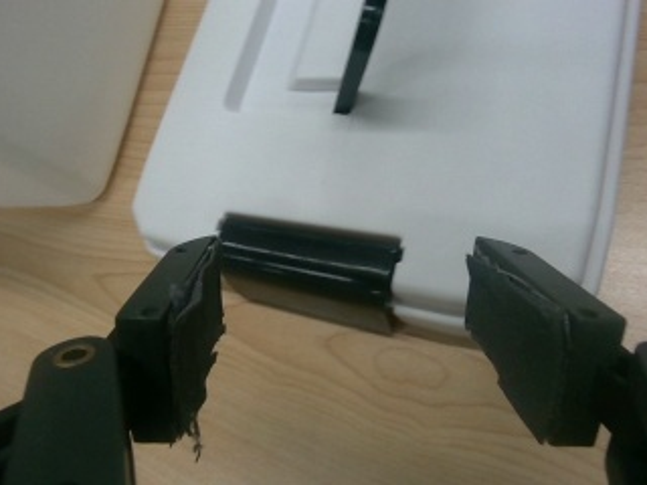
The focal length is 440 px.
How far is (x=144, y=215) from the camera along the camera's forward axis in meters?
0.184

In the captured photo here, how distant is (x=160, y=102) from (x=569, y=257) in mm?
217

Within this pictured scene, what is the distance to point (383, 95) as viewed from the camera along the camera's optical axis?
163mm

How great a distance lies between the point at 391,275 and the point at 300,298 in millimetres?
37

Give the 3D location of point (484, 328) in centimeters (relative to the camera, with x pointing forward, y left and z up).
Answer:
(9.3, -3.4, -1.8)

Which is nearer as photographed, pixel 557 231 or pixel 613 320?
pixel 613 320

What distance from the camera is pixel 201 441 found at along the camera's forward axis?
6.88 inches

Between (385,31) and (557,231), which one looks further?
(385,31)

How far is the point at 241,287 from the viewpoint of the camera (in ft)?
0.570

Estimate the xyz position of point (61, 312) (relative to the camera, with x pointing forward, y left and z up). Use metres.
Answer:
(0.223, 0.137, -0.036)

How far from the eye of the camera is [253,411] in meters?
0.172

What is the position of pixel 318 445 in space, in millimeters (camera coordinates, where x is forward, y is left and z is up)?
(160, 2, -74)

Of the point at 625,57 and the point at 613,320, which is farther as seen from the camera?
the point at 625,57

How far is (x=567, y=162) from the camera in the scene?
5.31 inches

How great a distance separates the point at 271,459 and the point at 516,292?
0.123 metres

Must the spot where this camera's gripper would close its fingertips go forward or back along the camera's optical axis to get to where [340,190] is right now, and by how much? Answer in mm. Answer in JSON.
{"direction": "forward", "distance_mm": 43}

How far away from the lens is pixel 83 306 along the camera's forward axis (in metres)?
0.219

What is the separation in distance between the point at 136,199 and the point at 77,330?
8.1 cm

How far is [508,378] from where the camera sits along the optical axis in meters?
0.085

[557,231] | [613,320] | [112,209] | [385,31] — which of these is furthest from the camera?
[112,209]

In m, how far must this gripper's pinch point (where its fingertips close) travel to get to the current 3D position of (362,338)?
0.062

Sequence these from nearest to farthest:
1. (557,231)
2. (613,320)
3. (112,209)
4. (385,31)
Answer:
1. (613,320)
2. (557,231)
3. (385,31)
4. (112,209)

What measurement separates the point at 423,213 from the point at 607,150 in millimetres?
57

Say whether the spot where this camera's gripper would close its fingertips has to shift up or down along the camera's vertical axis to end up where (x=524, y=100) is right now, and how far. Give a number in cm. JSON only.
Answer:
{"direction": "up", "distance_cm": 5.3}

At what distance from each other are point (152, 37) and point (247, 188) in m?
0.159

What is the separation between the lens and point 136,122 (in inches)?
9.71

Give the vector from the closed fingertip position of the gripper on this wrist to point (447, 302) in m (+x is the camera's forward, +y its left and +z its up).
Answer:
(0.023, -0.033, -0.012)
